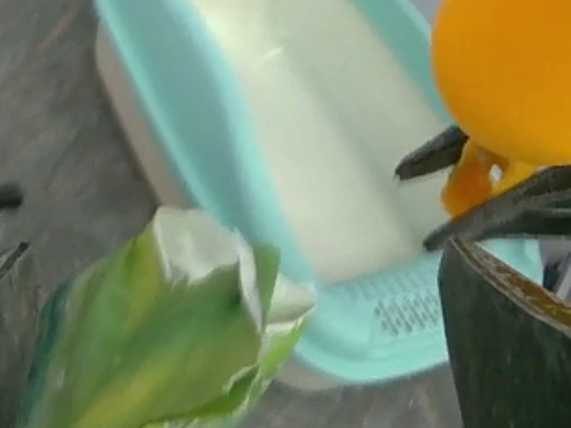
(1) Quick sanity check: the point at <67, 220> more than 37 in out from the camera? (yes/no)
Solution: no
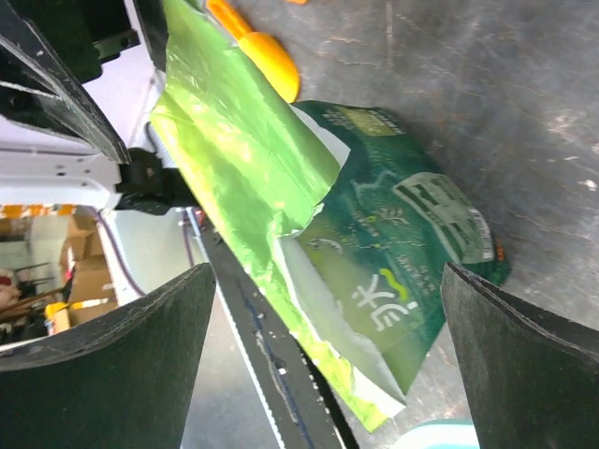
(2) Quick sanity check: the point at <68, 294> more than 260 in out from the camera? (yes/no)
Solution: no
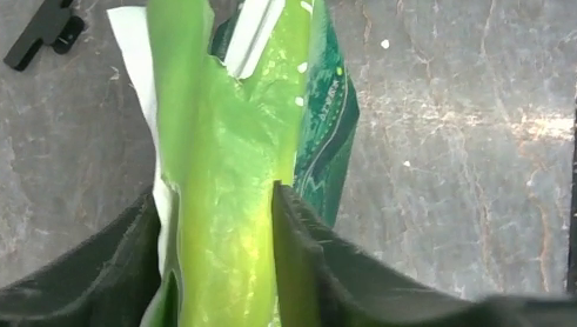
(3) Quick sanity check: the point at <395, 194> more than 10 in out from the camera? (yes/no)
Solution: yes
